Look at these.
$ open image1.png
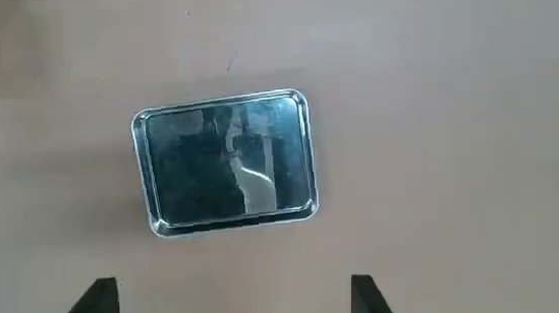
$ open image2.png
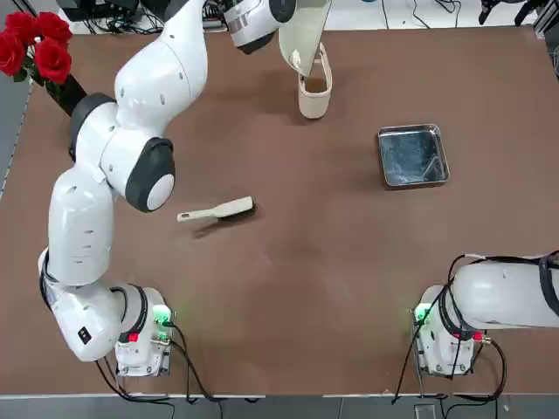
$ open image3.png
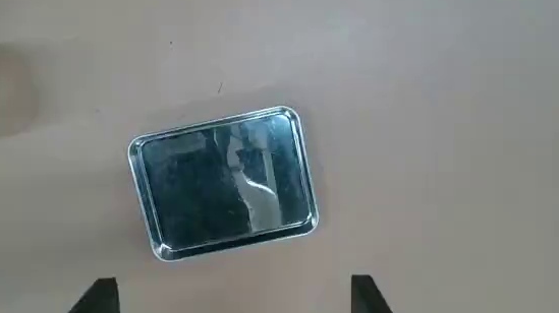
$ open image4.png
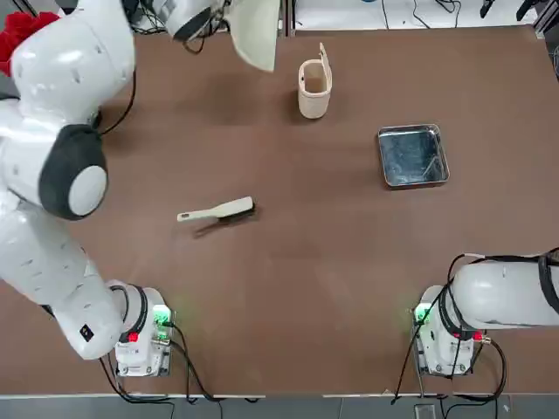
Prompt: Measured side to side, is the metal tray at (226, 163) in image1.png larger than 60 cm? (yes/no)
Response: no

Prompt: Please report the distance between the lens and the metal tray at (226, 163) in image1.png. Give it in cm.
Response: about 60.8 cm

